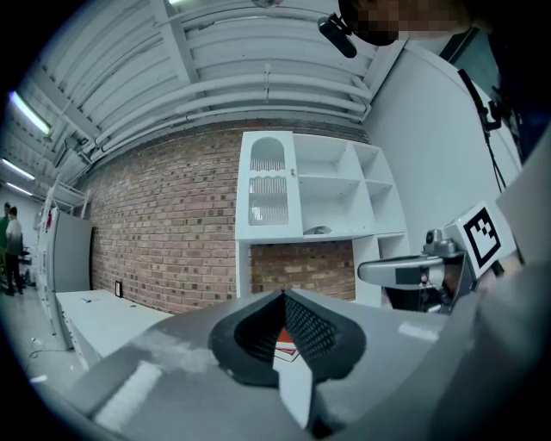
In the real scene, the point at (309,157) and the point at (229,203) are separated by 26.6 inches, point to point.
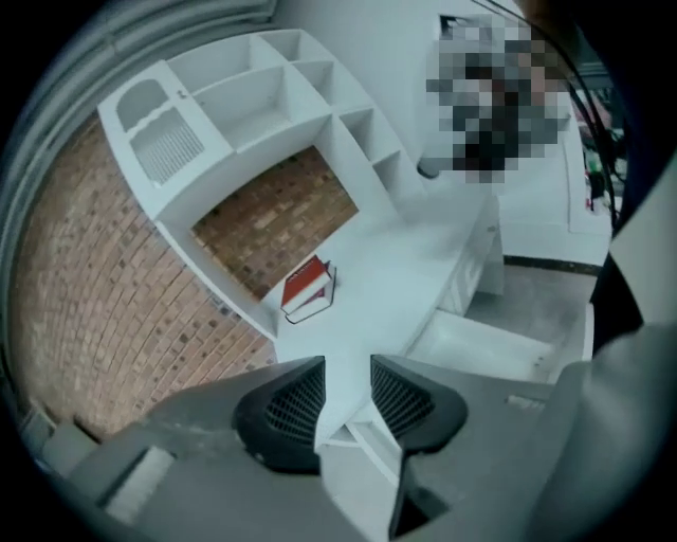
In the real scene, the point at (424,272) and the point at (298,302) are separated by 12.8 inches, point to point.
